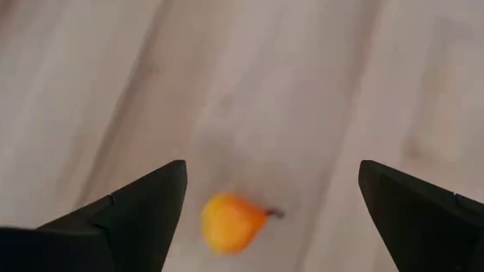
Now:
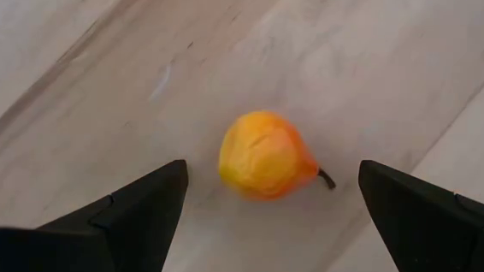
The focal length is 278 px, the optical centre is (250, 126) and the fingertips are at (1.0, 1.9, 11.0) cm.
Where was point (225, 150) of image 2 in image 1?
[206, 232]
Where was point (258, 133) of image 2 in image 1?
[220, 214]
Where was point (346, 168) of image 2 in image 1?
[286, 199]
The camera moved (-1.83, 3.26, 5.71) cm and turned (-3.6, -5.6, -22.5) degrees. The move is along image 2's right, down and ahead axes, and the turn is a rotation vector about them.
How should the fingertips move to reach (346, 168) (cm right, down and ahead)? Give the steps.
Match in image 1: (286, 199)
Lens distortion: small
Without the rotation = (286, 199) rotated by (3.6, 5.6, 22.5) degrees = (285, 195)
Shift in x = 285 - 346 = -61 px
Pixels from centre = 285 - 250 = 35 px
Depth = (focal length × move right - pixels from centre × move ahead) / shift = (278 × (-1.83) - 35 × 5.71) / (-61) = (-508.74 - 199.85) / (-61) = -708.59 / (-61) = 11.6 cm
Right of the camera = (x - centre x) × depth / focal length = (346 - 250) × 11.6 / 278 = 4.0 cm
Down from the camera = (y - centre y) × depth / focal length = (168 - 126) × 11.6 / 278 = 1.8 cm
Offset = (right, down, depth) - fingertips = (4.0, 1.8, 11.6) - (1.0, 1.9, 11.0) = (3.0, -0.1, 0.6) cm
Between the fingers? maybe
